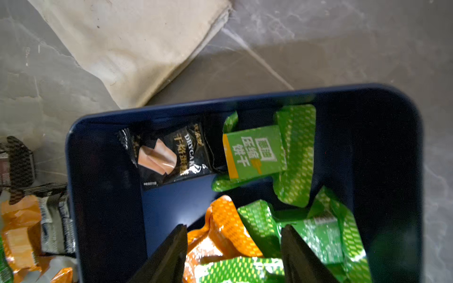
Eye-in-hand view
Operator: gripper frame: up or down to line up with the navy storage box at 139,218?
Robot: Down.
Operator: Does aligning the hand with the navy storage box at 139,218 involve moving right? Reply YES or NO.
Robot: NO.
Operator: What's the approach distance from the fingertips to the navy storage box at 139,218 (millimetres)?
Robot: 46 mm forward.
